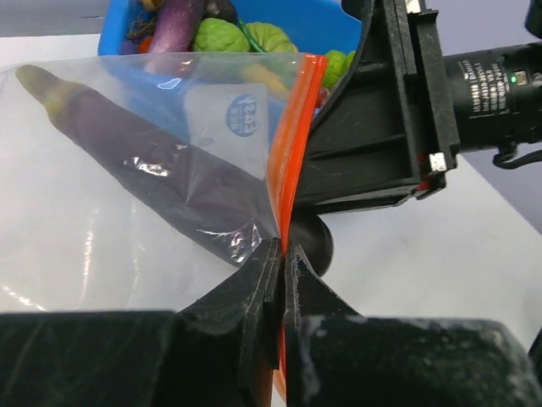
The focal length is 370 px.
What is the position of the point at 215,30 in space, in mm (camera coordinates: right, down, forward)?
(-64, -203, 437)

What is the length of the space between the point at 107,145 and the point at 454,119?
7.62 inches

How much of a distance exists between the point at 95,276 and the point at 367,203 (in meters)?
0.257

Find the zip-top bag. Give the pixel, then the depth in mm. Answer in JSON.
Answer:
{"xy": [58, 211], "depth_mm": 365}

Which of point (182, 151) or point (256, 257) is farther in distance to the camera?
point (182, 151)

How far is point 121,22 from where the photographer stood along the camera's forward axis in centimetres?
36.9

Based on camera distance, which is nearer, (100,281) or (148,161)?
(148,161)

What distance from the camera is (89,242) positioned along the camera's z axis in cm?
35.6

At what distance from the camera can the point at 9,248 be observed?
337mm

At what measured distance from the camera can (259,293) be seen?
91 millimetres

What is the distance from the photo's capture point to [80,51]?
0.510 meters

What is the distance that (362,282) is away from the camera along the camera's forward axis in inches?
17.27

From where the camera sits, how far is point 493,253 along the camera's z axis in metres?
0.560

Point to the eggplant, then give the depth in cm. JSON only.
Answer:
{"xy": [152, 170], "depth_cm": 22.1}

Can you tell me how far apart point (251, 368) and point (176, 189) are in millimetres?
166

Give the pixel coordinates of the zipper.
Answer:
[287,152]

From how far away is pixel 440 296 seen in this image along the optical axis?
46.9 cm

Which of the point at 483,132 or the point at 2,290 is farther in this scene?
the point at 2,290

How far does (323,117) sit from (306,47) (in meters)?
0.490

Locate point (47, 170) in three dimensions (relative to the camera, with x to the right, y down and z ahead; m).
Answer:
(-0.223, -0.033, 0.382)
